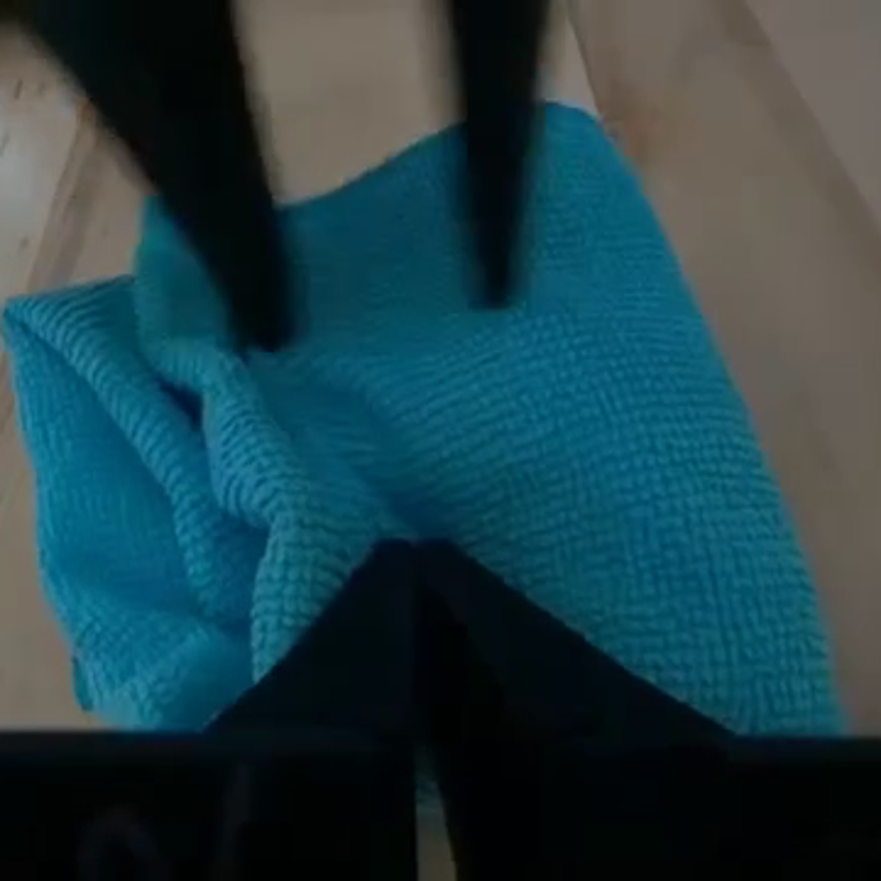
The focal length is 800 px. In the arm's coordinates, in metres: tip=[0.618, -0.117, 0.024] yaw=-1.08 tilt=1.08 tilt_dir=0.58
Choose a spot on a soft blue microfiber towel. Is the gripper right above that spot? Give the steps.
Soft blue microfiber towel: at (527, 429)
Spot straight below the gripper: (439, 639)
Gap right in the picture: about 0.016 m
Gap up in the picture: about 0.017 m
Picture right, in the arm's axes = (cos(yaw), sin(yaw)) = (cos(-1.08), sin(-1.08)) = (0.471, -0.882)
Picture up, in the arm's axes = (-sin(yaw), cos(yaw)) = (0.882, 0.471)
Move = gap right * picture right + gap up * picture up = 0.016 * (0.471, -0.882) + 0.017 * (0.882, 0.471) = (0.023, -0.006) m
Goal = tip + move = (0.618, -0.117) + (0.023, -0.006) = (0.641, -0.123) m
Length of the move = sqrt(0.023^2 + (-0.006)^2) = 0.024 m
Lined up (within 0.02 m)? 0.024 >= 0.02, so no
